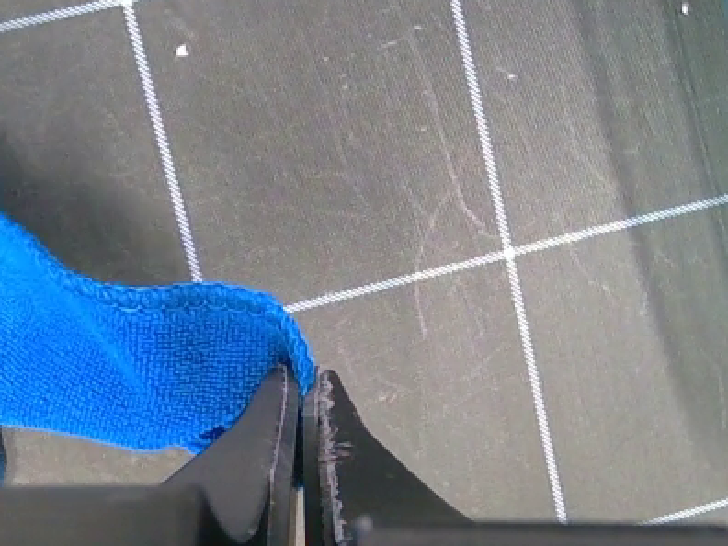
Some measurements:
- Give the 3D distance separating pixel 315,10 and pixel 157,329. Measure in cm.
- About 13.3 cm.
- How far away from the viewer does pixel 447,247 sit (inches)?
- About 9.7 in.
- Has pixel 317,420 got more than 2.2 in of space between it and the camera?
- Yes.
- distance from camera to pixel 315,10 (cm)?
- About 23.6 cm.
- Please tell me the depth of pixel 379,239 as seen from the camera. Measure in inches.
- About 9.6 in.
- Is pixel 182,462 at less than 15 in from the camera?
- Yes.
